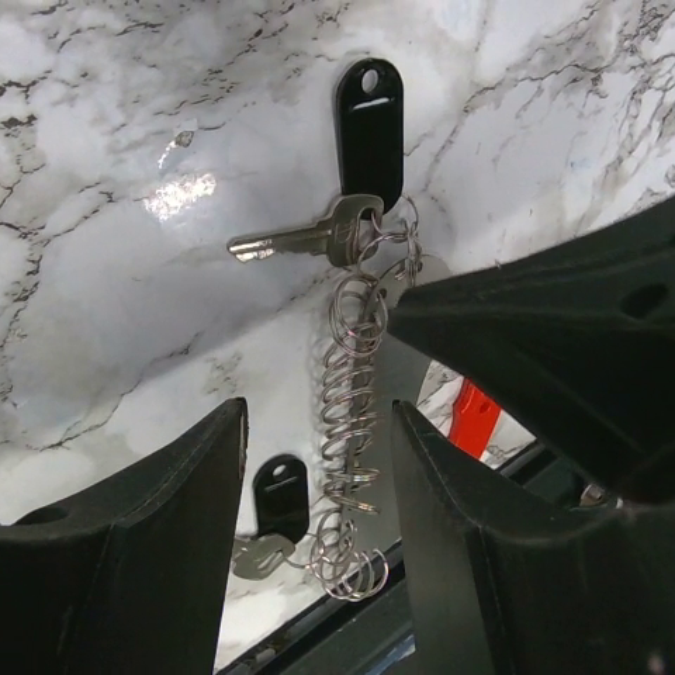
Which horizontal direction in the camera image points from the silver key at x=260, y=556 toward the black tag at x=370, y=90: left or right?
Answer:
Right.
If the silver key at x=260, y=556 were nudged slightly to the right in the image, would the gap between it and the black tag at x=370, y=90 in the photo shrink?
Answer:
Yes.
